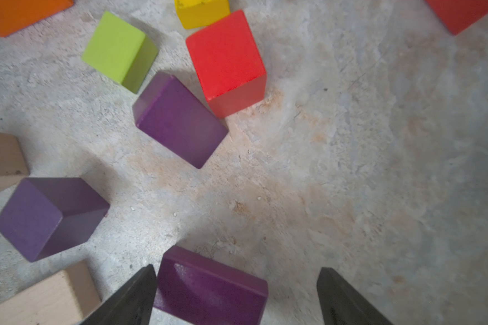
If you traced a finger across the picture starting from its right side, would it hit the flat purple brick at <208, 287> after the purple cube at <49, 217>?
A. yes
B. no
B
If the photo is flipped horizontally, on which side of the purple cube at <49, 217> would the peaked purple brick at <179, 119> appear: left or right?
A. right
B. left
B
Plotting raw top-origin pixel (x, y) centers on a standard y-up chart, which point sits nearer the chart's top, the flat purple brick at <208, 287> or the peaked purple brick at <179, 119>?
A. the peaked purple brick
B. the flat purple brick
B
